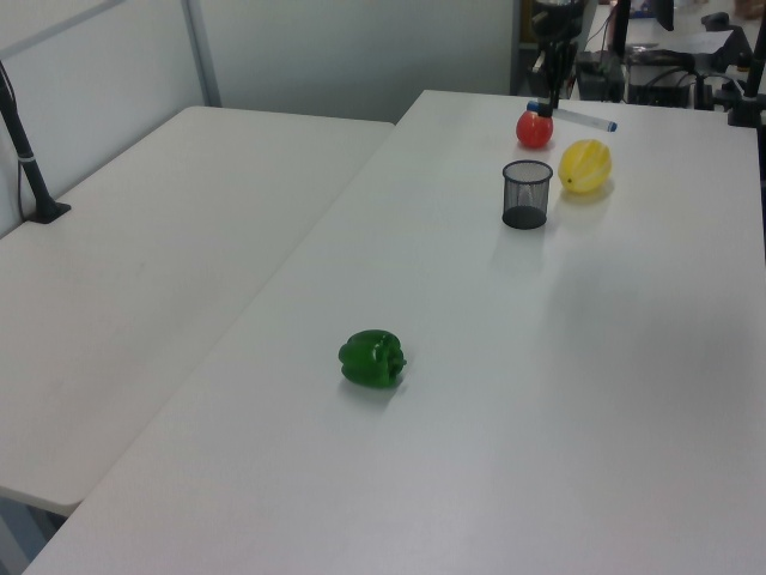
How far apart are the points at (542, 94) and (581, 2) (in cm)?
13.4
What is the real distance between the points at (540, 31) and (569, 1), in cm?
5.9
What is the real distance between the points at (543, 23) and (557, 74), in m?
0.083
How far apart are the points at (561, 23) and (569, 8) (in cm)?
2.1
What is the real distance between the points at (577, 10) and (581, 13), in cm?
1.4
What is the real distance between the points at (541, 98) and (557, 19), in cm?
12.9
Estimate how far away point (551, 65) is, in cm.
106.7
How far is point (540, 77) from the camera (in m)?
1.051
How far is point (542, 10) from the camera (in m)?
1.022
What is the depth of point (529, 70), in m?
1.055
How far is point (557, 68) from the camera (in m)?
1.076
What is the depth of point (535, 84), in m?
1.073
